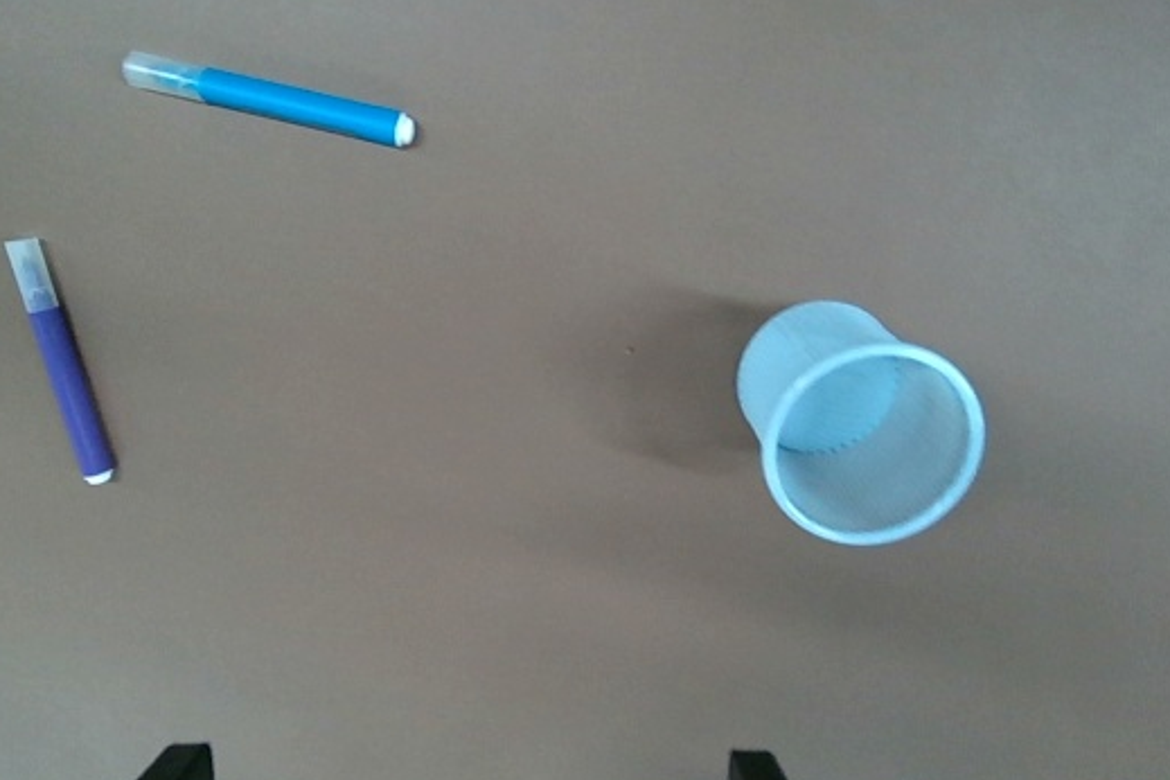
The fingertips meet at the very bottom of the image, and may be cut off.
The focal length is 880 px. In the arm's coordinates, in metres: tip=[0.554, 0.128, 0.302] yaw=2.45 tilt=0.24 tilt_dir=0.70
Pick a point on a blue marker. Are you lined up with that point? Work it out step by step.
Blue marker: pixel (271, 100)
Spot straight below the gripper: (538, 360)
Offset right in the image ≈ -0.122 m
Offset up in the image ≈ 0.127 m
Image right, in the arm's axes = (cos(yaw), sin(yaw)) = (cos(2.45), sin(2.45)) = (-0.770, 0.638)
Image up, in the arm's axes = (-sin(yaw), cos(yaw)) = (-0.638, -0.770)
Move = offset right × image right + offset up × image up = -0.122 × (-0.770, 0.638) + 0.127 × (-0.638, -0.770) = (0.013, -0.176) m
Goal = tip + move = (0.554, 0.128) + (0.013, -0.176) = (0.567, -0.048) m
Length of the move = √(0.013² + (-0.176)²) = 0.176 m
Lined up (within 0.02 m)? 0.176 ≥ 0.02, so no
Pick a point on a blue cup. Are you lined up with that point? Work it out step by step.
Blue cup: pixel (862, 422)
Spot straight below the gripper: (538, 360)
Offset right in the image ≈ 0.169 m
Offset up in the image ≈ -0.032 m
Image right, in the arm's axes = (cos(yaw), sin(yaw)) = (cos(2.45), sin(2.45)) = (-0.770, 0.638)
Image up, in the arm's axes = (-sin(yaw), cos(yaw)) = (-0.638, -0.770)
Move = offset right × image right + offset up × image up = 0.169 × (-0.770, 0.638) + (-0.032) × (-0.638, -0.770) = (-0.110, 0.132) m
Goal = tip + move = (0.554, 0.128) + (-0.110, 0.132) = (0.444, 0.260) m
Length of the move = √((-0.110)² + 0.132²) = 0.172 m
Lined up (within 0.02 m)? 0.172 ≥ 0.02, so no
